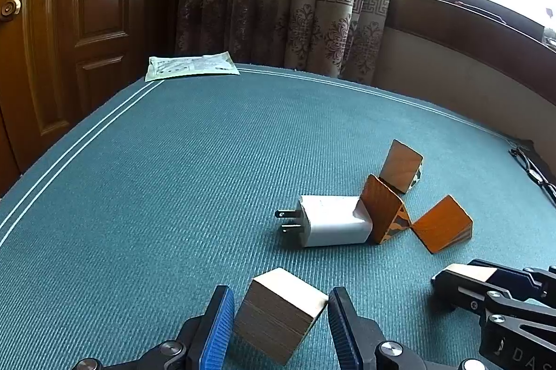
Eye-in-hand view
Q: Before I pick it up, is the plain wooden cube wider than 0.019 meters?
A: Yes
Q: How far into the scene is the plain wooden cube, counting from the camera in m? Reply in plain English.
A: The camera sees the plain wooden cube at a depth of 0.110 meters.
